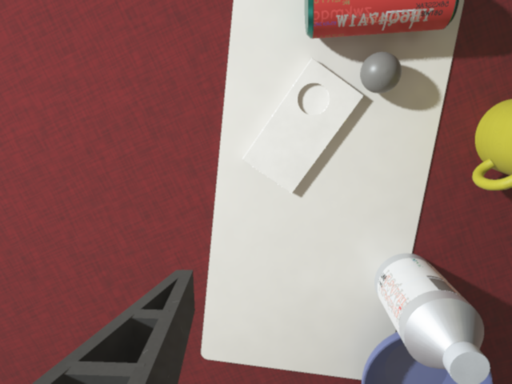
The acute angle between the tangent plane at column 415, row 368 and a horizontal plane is 0°.
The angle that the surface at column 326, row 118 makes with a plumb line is 90°.
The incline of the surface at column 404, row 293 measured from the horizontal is 90°.
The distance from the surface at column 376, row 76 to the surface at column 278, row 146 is 119 mm.
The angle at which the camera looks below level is 78°.
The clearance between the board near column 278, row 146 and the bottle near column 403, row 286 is 135 mm.
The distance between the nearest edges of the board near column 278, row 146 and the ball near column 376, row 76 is 8 mm.
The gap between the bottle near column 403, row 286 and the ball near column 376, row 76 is 182 mm.
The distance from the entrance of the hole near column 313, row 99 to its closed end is 4 mm.
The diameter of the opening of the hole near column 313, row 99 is 33 mm.
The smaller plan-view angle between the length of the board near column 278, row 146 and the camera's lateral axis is 55°.
